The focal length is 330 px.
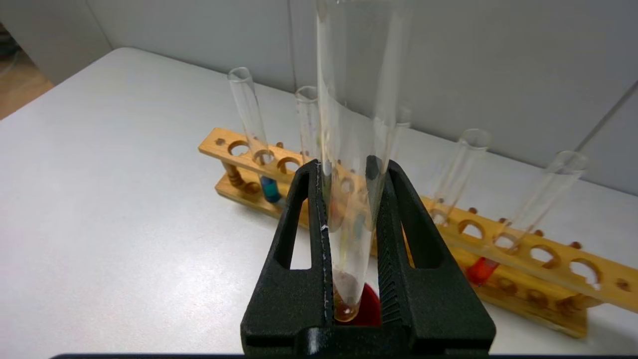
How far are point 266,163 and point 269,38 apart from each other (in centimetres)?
25.2

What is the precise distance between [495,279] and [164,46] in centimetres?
63.6

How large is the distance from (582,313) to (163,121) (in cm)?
56.9

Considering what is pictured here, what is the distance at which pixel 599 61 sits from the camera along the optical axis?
31.9 cm

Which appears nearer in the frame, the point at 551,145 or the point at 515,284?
the point at 515,284

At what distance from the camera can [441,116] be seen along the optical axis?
448 mm

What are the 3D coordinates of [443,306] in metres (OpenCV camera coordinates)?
(0.030, 0.030, 0.078)

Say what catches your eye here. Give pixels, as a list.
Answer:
- clear test tube [349,234]

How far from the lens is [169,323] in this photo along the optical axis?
1.019 ft

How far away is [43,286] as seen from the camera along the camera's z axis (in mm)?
330

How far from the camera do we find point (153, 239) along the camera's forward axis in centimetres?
36.7

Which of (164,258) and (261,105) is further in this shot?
(261,105)

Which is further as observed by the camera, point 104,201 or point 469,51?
point 104,201

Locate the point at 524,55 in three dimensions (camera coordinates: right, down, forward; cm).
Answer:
(21.7, -13.8, 34.5)

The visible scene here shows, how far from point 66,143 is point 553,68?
2.061 ft

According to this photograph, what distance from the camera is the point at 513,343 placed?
0.989ft

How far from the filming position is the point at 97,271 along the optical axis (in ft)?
1.119

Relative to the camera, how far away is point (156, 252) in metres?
0.357
